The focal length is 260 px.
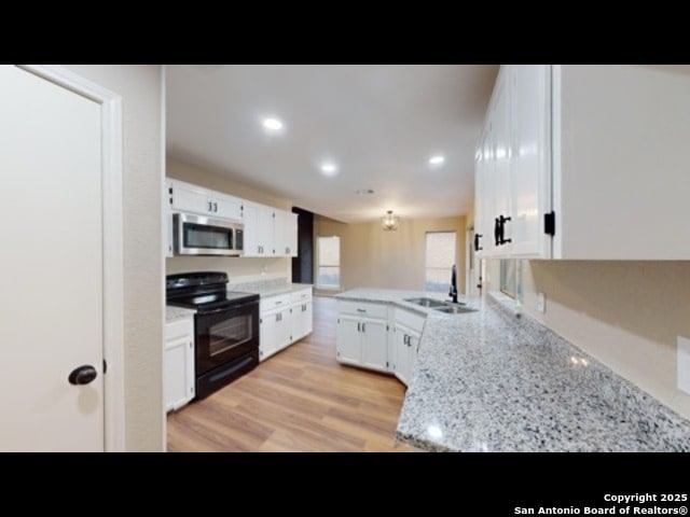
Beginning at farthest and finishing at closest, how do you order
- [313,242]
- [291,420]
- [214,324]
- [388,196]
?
[313,242]
[388,196]
[214,324]
[291,420]

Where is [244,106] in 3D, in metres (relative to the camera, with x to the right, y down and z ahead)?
(-0.70, -1.06, 1.82)

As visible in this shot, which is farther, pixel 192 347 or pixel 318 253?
pixel 318 253

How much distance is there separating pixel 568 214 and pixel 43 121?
5.25ft

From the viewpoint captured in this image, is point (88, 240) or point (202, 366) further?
point (202, 366)

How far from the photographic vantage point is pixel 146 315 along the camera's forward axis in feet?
3.78

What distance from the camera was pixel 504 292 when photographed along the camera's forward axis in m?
2.64

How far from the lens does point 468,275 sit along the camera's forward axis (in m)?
5.80

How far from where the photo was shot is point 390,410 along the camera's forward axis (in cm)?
233

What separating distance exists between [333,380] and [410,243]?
5.19 m

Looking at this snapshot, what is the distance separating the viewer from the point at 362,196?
452cm

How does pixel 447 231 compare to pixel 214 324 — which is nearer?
pixel 214 324

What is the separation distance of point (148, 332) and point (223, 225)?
213 cm

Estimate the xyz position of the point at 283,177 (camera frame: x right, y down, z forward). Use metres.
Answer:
(-0.82, -1.08, 3.48)

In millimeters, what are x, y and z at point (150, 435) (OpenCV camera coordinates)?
(-869, 792, 1169)

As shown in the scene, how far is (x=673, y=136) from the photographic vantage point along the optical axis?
1.77 feet

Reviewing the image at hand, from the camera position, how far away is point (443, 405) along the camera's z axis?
0.84 meters

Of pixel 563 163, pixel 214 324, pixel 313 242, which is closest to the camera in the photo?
pixel 563 163

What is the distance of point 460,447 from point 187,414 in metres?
2.44

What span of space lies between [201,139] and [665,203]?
2.85 metres

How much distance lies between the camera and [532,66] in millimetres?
787

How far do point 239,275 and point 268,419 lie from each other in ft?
7.34

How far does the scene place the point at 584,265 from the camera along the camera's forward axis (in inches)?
43.1
